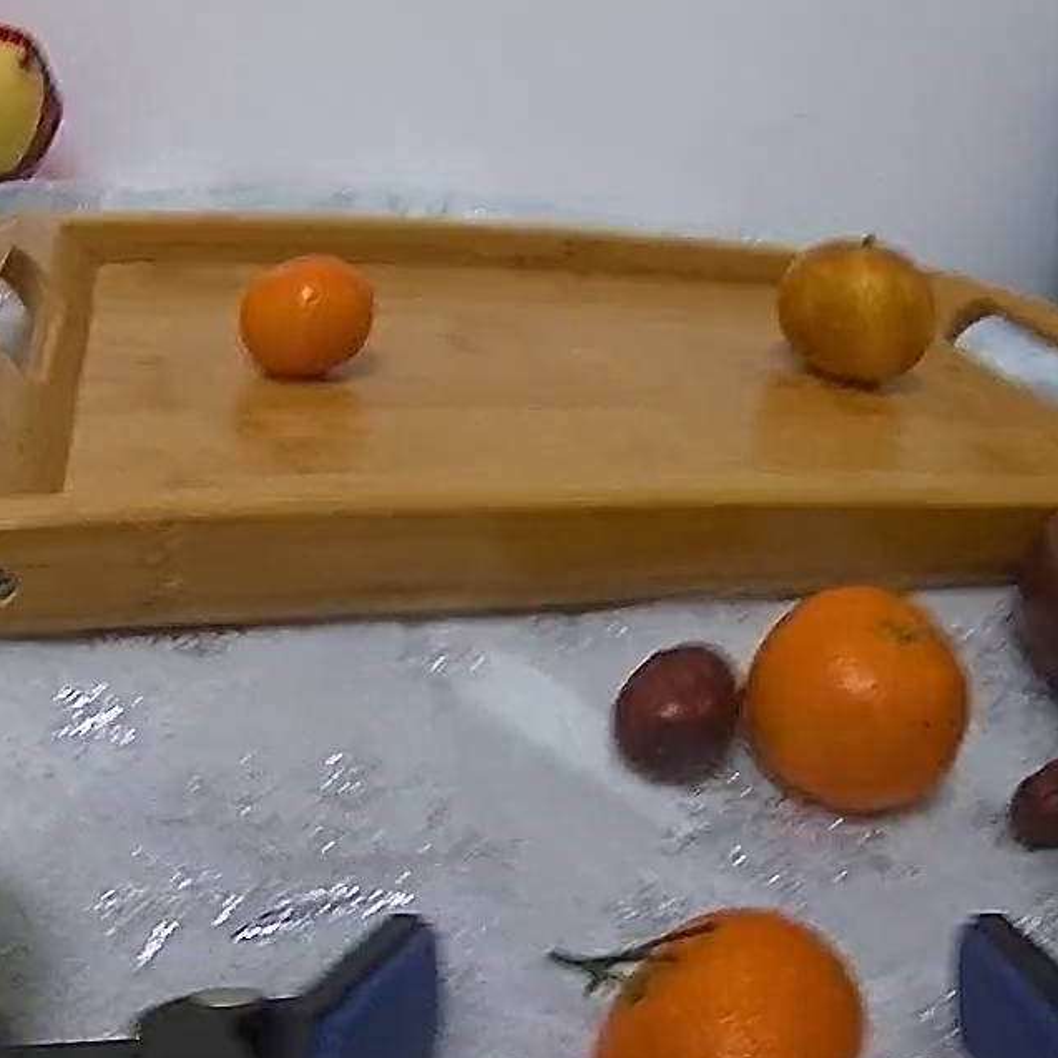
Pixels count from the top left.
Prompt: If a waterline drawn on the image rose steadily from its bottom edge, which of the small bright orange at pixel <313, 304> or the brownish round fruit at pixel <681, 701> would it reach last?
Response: the small bright orange

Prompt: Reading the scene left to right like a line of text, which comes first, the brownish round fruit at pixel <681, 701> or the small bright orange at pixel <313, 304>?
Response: the small bright orange

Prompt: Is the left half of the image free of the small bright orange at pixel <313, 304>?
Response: no

